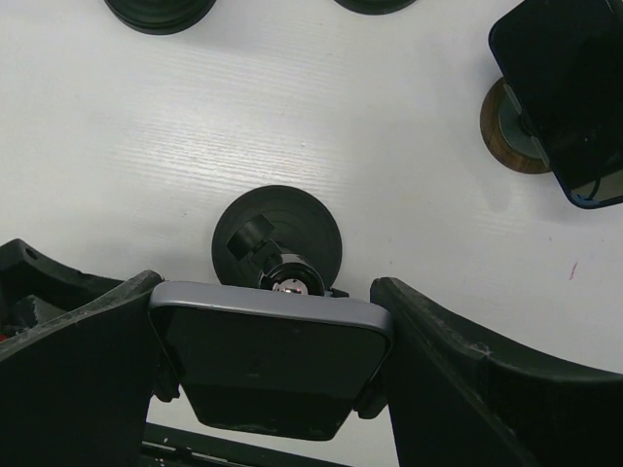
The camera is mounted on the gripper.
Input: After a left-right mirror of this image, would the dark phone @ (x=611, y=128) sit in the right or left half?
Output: left
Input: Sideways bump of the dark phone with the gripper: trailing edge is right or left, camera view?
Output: left
